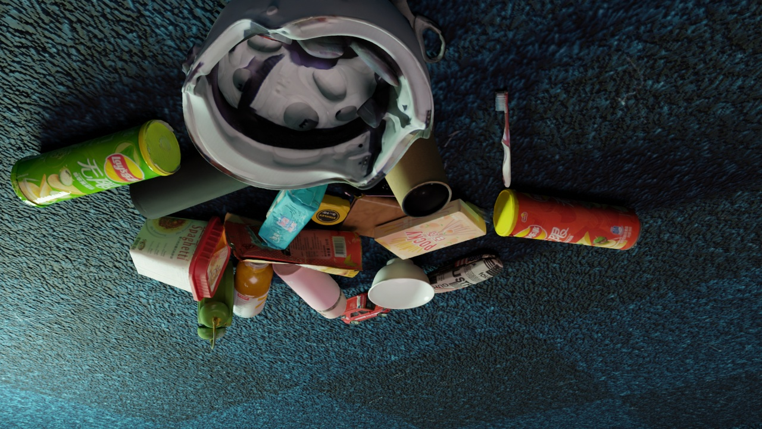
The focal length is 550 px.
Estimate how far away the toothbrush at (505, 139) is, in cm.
73.4
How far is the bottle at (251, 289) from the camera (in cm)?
98.4
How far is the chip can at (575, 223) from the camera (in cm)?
83.9
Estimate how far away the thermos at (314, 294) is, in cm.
100.3
